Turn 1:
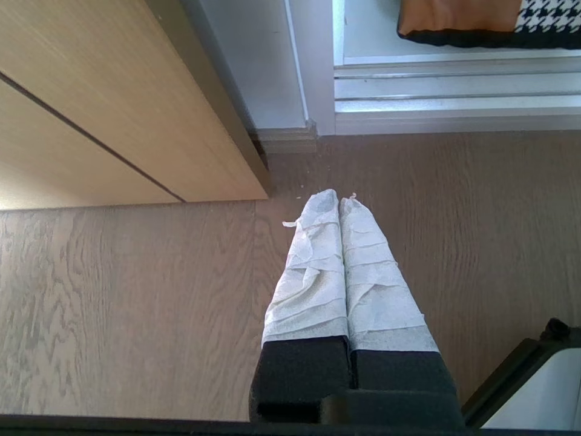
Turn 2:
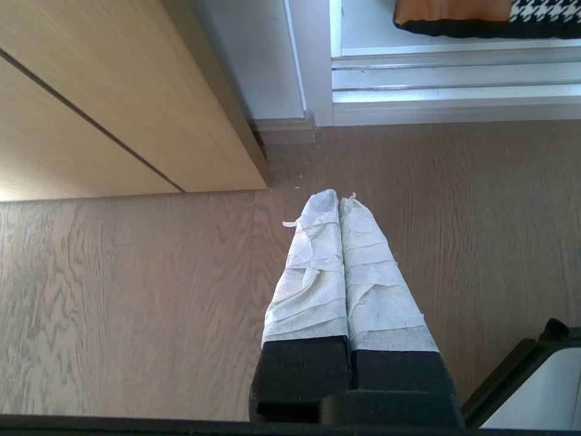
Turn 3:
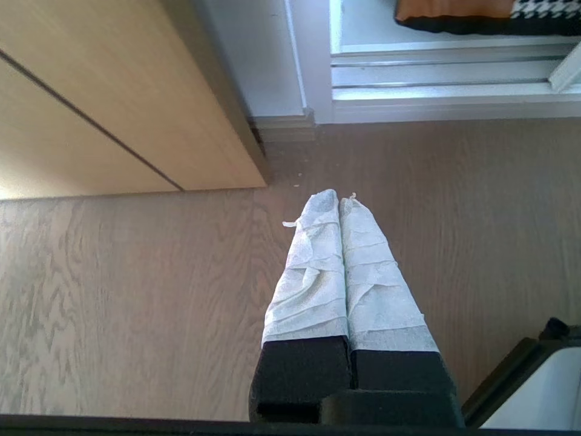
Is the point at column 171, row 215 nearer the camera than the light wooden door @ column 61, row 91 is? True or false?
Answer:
False
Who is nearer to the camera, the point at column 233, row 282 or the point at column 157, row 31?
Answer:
The point at column 157, row 31
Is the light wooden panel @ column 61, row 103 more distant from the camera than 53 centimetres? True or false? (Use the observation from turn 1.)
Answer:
False
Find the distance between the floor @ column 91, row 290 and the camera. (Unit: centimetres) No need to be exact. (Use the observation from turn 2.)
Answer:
71 centimetres
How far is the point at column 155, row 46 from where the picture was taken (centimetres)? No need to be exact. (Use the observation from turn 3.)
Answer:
33 centimetres
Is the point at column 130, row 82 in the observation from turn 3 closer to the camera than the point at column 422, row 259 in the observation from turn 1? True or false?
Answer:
True
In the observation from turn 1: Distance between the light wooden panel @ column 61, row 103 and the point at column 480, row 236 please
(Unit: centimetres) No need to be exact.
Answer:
63 centimetres
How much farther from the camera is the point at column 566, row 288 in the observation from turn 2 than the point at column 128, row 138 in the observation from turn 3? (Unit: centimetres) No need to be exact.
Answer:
13 centimetres
